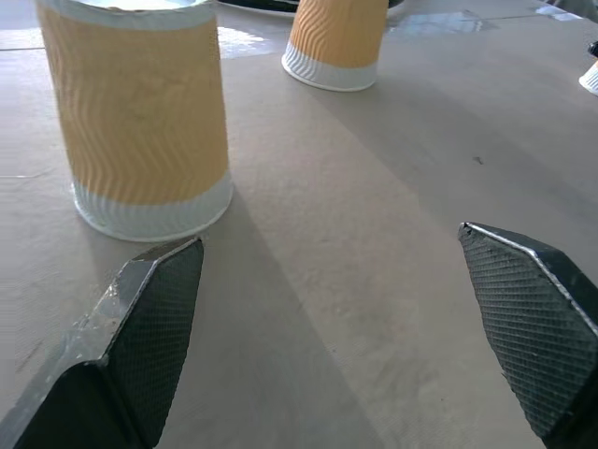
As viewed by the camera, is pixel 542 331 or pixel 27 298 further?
pixel 27 298

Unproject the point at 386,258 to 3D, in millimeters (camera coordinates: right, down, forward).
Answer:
(41, 15, 172)

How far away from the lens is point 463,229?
10.5 cm

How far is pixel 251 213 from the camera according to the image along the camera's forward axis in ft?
0.584

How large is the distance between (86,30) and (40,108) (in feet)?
0.408

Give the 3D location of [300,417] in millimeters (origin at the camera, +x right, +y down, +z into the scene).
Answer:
(0, 61, 116)

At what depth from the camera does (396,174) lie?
0.223 m

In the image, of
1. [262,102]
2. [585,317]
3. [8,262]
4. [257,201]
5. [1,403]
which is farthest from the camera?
[262,102]

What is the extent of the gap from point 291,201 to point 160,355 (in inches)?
4.94

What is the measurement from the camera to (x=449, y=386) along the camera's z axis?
132 mm

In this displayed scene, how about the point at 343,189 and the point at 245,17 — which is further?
the point at 245,17

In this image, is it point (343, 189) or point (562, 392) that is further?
point (343, 189)

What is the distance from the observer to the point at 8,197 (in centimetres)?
15.7

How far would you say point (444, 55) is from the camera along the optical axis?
15.76 inches

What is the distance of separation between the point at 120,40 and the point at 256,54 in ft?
0.720

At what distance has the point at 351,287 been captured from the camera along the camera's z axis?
15.7 centimetres

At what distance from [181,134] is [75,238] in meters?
0.062

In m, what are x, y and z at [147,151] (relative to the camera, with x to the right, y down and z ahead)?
(-0.056, -0.027, 0.134)

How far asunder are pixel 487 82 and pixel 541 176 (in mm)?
160

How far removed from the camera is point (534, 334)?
0.236 feet

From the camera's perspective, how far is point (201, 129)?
0.471ft

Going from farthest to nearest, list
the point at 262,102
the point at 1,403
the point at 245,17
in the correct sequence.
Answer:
the point at 245,17 → the point at 262,102 → the point at 1,403

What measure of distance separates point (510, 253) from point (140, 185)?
0.126 meters
